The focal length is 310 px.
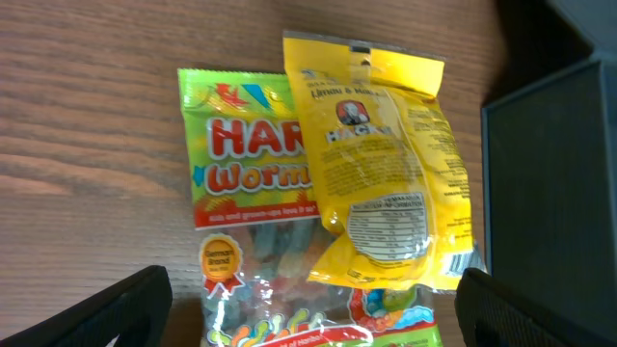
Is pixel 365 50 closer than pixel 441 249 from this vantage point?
No

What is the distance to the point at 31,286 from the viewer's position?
168 mm

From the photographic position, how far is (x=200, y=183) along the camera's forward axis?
17.2 centimetres

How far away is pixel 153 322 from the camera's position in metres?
0.087

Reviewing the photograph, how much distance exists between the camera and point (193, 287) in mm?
184

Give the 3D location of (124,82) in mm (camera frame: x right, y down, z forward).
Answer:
(-114, -56, 189)

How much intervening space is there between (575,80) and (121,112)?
25.8 cm

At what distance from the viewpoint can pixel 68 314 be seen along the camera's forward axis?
63mm

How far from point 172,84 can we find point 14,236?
120 mm

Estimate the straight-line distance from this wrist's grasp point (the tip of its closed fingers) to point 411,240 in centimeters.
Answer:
6.7

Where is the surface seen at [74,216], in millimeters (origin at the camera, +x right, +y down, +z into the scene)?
(-135, 24, 176)

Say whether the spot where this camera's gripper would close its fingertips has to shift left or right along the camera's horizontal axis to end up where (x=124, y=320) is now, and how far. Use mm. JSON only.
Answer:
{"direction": "left", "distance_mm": 44}

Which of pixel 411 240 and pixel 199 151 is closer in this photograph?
pixel 411 240

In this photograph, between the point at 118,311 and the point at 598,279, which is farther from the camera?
the point at 598,279

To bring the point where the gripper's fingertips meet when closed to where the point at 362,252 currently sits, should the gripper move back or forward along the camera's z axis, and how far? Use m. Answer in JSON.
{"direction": "forward", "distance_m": 0.052}

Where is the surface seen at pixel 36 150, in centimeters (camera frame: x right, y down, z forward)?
(-15.7, -1.3, 17.6)

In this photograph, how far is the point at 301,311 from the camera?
176mm

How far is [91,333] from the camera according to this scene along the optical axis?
6.3 centimetres

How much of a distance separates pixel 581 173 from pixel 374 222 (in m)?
0.114

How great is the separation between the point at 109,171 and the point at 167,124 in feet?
0.139

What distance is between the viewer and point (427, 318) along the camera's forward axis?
186mm

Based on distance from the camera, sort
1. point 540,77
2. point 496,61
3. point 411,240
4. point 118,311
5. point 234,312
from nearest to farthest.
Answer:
point 118,311 < point 411,240 < point 234,312 < point 540,77 < point 496,61

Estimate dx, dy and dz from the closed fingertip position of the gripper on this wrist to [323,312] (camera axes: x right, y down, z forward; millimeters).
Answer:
(8, 46, 84)

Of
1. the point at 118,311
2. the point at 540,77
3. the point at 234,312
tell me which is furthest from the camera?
the point at 540,77

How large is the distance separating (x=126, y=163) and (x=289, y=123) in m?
0.099

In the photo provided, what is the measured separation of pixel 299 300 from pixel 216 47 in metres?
0.165

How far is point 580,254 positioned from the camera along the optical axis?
0.519ft
